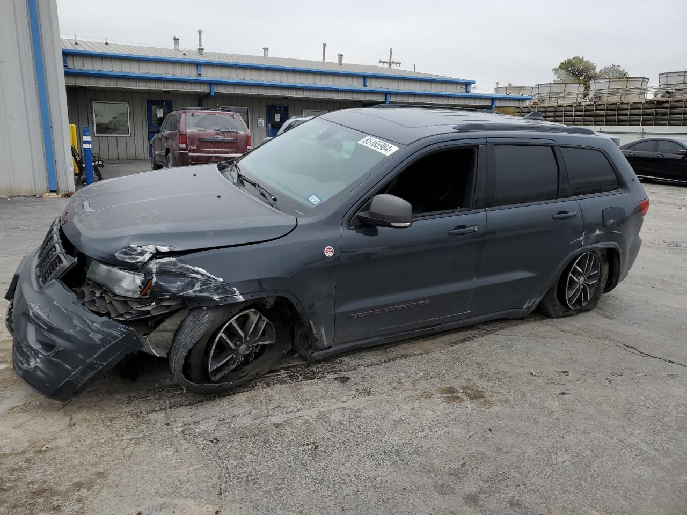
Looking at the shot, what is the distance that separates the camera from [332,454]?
108 inches

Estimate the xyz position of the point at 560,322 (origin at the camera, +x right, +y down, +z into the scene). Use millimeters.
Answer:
(1959, 590, 4801)

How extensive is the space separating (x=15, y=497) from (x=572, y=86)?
40044 millimetres

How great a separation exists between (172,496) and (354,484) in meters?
0.84

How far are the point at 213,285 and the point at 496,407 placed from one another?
1888 mm

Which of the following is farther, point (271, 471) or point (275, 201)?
point (275, 201)

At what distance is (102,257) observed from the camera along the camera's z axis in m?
2.80

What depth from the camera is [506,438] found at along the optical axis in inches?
119

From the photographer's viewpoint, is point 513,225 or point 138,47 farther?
point 138,47

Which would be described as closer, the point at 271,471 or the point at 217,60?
the point at 271,471

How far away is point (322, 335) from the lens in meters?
3.37

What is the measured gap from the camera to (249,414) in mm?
3029

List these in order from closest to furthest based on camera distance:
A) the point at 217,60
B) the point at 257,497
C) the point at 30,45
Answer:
1. the point at 257,497
2. the point at 30,45
3. the point at 217,60

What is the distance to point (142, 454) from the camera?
103 inches

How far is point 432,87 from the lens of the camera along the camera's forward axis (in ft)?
83.3

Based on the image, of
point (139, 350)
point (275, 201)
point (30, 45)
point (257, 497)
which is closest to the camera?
point (257, 497)

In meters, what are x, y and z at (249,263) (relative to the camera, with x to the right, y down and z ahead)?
(-0.52, 0.03, 2.96)

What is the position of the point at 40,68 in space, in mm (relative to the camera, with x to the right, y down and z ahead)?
(-5409, -3378, 9477)

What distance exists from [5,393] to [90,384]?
0.75 m

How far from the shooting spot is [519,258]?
4.15 m

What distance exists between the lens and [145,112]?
835 inches

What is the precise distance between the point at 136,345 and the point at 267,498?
105 centimetres

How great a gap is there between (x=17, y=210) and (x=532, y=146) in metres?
8.04
